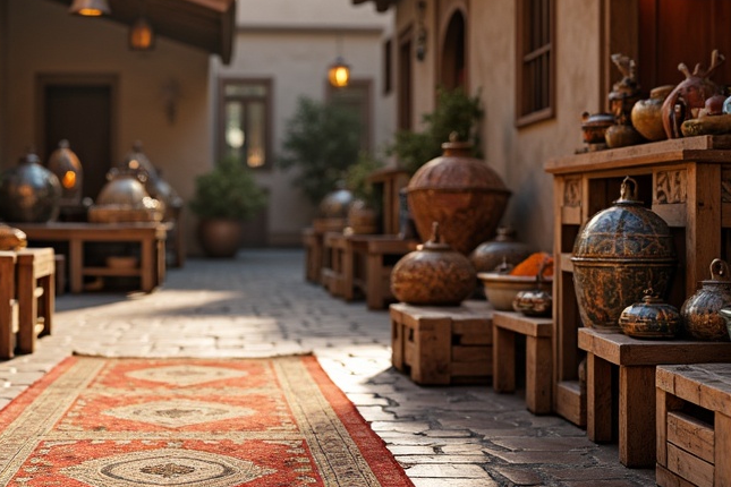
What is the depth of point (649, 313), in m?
4.47
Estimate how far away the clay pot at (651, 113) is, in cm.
546.1
